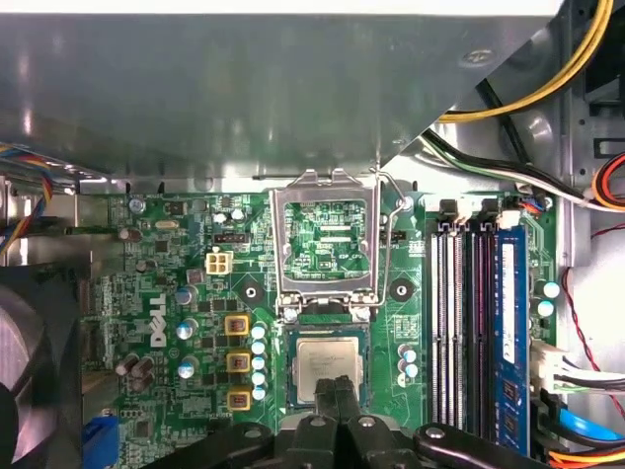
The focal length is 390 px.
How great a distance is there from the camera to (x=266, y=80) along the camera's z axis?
78mm

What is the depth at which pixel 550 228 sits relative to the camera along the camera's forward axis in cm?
20.1

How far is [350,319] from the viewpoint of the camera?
196mm

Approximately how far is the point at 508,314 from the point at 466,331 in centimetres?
2.7

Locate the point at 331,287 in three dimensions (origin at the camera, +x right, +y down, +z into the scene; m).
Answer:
(0.009, 0.026, 0.192)

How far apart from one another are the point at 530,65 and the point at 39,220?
0.826 feet

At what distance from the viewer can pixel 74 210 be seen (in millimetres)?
167

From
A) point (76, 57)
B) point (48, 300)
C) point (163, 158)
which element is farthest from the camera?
point (163, 158)

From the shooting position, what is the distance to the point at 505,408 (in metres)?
0.182

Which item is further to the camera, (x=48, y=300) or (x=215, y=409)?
(x=215, y=409)

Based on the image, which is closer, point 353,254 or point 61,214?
point 61,214

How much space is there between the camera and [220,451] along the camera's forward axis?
90 mm

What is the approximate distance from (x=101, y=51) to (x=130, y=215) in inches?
5.61

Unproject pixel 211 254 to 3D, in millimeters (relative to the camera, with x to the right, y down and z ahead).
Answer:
(-47, 9, 184)

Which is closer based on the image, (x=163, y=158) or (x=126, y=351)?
(x=163, y=158)

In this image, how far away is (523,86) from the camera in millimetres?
212

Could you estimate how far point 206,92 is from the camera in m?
0.085

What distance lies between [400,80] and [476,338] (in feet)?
0.505

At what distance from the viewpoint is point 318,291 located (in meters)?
0.191

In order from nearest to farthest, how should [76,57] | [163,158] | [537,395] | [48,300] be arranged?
[76,57], [48,300], [163,158], [537,395]

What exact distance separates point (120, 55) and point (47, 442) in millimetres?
137

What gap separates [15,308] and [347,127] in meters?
0.121

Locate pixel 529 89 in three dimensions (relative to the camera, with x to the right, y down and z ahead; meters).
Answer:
(0.119, -0.079, 0.212)
